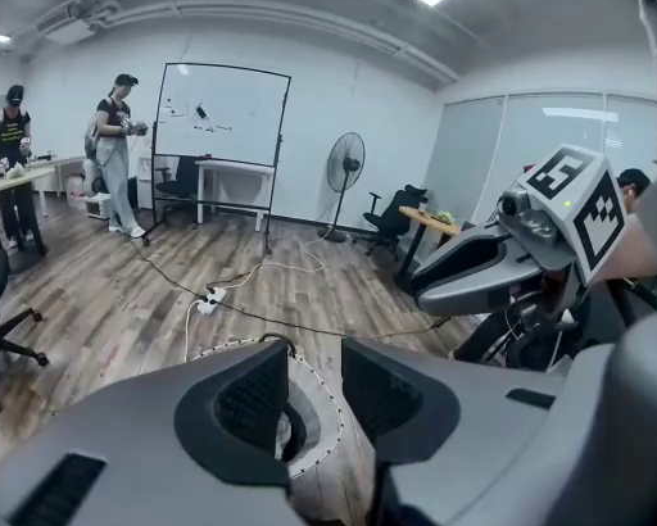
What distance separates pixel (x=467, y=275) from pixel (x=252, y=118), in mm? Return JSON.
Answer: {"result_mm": 1911}
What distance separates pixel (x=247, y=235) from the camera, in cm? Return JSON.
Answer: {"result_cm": 210.8}
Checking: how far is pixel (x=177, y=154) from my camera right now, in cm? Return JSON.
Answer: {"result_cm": 132.5}
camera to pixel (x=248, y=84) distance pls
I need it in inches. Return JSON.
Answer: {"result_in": 46.8}
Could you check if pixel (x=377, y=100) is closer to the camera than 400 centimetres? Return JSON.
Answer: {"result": true}
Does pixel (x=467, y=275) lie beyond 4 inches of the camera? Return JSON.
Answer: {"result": true}
